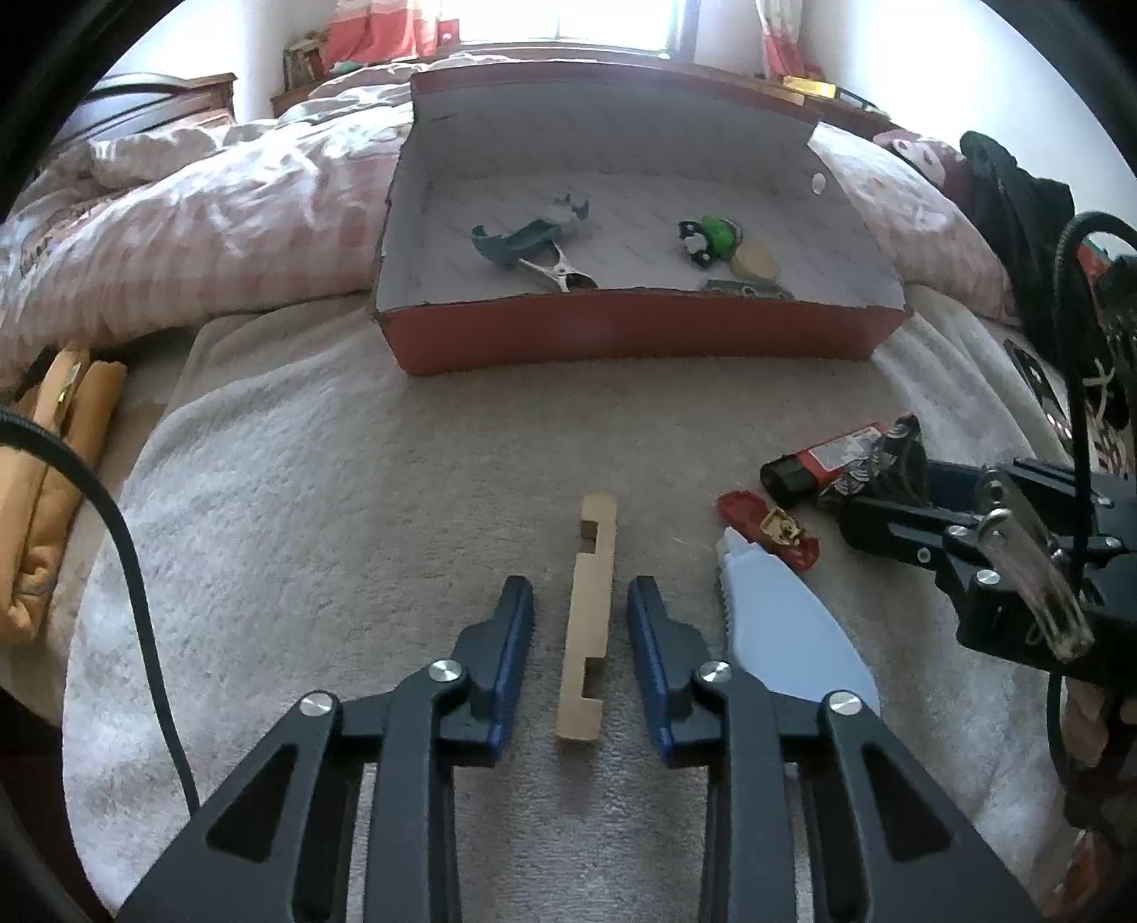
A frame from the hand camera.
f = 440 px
What's the depth to the notched wooden strip at (x=588, y=618), in centimetres? 11.4 cm
Let's figure out how wide the notched wooden strip at (x=588, y=618) is. Answer in centimetres. 1.2 cm
